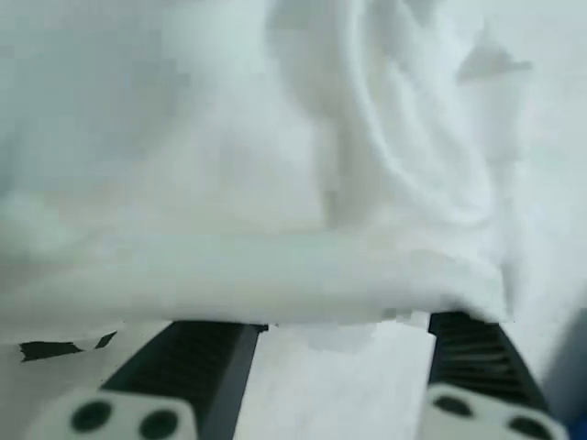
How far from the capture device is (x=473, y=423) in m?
0.075

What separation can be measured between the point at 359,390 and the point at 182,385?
9.6 centimetres

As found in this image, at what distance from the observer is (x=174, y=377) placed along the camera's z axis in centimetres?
8.9

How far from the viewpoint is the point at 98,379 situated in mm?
167

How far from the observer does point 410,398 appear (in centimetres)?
16.4

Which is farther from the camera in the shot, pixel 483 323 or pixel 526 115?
pixel 526 115

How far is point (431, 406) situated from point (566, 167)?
0.395ft

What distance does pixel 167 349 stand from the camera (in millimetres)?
97

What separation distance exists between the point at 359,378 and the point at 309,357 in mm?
22

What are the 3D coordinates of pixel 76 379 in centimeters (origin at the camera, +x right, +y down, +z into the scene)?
(-9.0, 6.3, 16.5)

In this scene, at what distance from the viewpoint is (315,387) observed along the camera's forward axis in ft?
0.536

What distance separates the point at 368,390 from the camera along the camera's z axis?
6.45 inches

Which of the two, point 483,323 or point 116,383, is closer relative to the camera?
point 116,383

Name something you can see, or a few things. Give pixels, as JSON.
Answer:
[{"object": "white shirt", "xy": [276, 183]}]

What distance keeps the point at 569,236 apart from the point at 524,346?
4.6cm

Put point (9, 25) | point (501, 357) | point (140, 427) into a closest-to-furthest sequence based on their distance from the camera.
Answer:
point (140, 427)
point (501, 357)
point (9, 25)

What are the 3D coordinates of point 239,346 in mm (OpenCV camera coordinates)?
(-16, 32, 105)

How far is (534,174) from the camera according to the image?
156mm
